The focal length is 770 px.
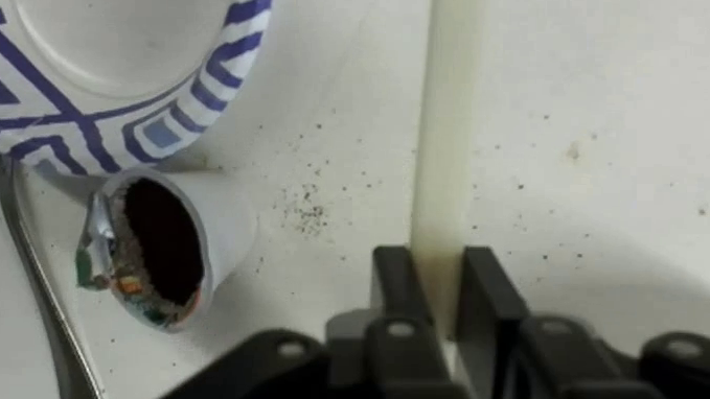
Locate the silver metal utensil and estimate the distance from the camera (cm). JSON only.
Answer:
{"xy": [48, 300], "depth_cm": 31.7}

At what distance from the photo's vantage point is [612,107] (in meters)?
0.235

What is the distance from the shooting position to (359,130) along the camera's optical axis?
0.853ft

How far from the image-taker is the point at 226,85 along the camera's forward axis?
0.230 m

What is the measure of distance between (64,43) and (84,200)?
6.2cm

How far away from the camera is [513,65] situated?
24.0cm

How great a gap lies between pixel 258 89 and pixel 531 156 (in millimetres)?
95

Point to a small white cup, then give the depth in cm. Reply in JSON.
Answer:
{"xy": [226, 220], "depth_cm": 25.5}

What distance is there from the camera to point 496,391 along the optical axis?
14.0 centimetres

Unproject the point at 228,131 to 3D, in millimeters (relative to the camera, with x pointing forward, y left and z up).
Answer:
(275, 46, 25)

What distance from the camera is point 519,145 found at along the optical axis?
24.5cm

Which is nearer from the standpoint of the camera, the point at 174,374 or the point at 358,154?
the point at 358,154

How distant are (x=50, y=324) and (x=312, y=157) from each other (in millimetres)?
145

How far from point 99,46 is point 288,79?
0.241ft

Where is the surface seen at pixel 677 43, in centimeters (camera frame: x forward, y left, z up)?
(22.6, -9.0, 4.4)

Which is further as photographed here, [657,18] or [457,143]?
[657,18]

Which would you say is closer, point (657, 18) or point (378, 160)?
point (657, 18)

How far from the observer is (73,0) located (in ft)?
0.909

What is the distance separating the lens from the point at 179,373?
1.010ft

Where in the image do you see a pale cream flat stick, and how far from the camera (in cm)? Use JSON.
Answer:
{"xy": [452, 89], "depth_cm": 14.6}
